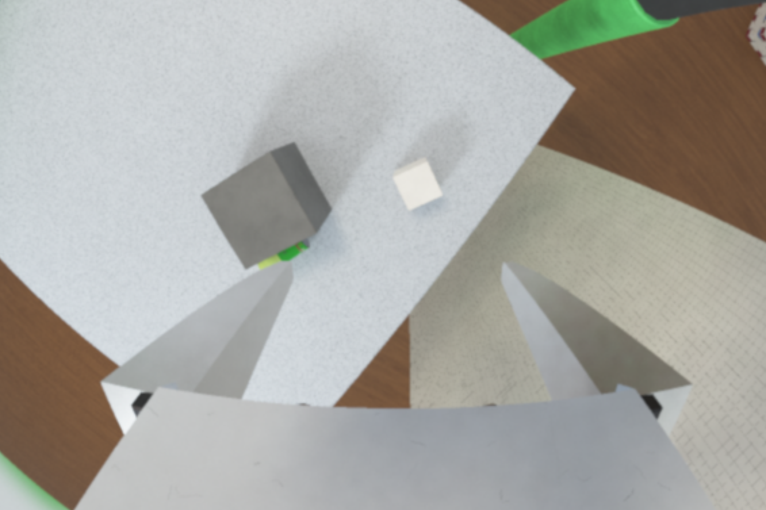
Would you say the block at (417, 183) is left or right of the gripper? Right
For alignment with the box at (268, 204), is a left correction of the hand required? Yes
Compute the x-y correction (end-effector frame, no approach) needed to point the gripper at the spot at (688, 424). Right: 12.9 in / down: 9.7 in
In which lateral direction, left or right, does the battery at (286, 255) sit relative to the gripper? Left
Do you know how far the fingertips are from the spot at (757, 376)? 16.6 in
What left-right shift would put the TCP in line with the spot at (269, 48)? Left: 5.8 in
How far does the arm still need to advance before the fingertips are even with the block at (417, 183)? 10.5 in
